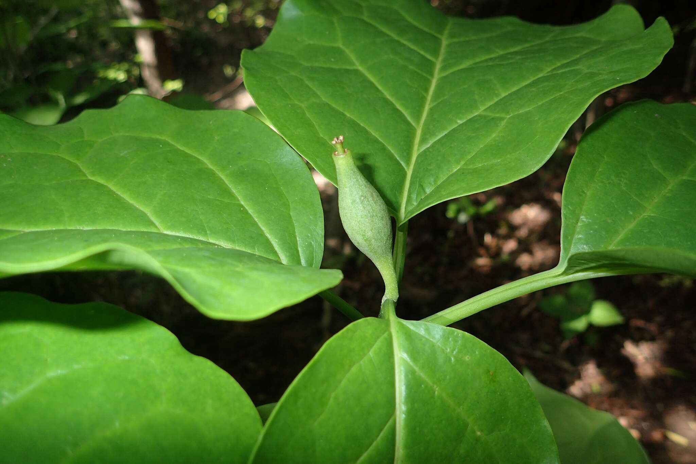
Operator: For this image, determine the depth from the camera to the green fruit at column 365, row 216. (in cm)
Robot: 14.1
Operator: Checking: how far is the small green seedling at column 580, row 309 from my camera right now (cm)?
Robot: 40.3
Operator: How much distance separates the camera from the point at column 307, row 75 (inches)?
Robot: 6.9
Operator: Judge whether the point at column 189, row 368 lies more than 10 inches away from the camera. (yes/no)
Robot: No
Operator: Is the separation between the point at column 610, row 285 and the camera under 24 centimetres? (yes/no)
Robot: No
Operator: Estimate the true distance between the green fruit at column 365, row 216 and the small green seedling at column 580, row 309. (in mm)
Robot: 305
